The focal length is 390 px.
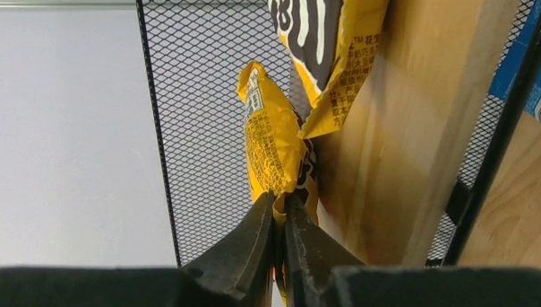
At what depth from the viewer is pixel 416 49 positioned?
84mm

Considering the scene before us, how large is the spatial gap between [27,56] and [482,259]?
530mm

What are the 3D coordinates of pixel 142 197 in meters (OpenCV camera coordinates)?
(-0.153, 0.052, 0.470)

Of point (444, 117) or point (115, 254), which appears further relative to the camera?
point (115, 254)

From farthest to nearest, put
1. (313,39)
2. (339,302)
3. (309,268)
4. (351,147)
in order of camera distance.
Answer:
(351,147) > (313,39) > (309,268) > (339,302)

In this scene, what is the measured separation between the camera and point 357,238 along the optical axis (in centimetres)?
13.0

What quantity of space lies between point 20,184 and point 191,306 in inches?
20.02

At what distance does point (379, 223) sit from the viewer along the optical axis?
0.370ft

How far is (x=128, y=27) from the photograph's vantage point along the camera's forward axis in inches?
19.50

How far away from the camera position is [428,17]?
78mm

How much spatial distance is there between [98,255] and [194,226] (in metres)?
0.229

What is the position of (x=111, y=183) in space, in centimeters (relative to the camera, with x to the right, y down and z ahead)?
(-18.9, 3.6, 46.7)

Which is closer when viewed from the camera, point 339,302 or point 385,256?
point 339,302

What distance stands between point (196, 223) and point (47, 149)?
27.9 cm

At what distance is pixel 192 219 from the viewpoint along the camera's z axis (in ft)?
0.933

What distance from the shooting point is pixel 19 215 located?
0.449 meters

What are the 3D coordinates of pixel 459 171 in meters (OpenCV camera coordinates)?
(0.041, 0.004, 0.083)

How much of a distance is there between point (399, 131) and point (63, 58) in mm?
490

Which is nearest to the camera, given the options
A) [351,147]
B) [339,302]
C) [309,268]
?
[339,302]

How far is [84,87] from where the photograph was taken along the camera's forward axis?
1.567 feet

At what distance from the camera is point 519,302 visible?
0.101ft
